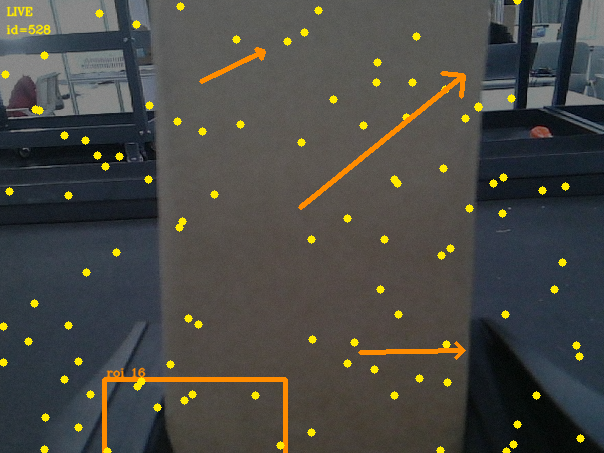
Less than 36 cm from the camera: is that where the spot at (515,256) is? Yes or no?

no

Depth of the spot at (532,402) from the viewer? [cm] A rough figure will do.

The depth is 8 cm.

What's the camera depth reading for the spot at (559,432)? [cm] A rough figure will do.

The camera is 7 cm from the spot at (559,432).

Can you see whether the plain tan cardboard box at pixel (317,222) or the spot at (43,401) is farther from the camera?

The spot at (43,401) is deeper.

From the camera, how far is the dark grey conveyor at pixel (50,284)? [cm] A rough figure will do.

77 cm, roughly.

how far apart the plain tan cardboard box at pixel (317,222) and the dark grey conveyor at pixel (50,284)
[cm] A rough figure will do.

It comes to 80 cm.

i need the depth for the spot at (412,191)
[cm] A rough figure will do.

The depth is 8 cm.

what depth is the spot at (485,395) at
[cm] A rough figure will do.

8 cm or so.

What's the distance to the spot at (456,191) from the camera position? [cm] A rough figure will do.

Somewhere near 8 cm.

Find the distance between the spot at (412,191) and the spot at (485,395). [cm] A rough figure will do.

Roughly 3 cm.

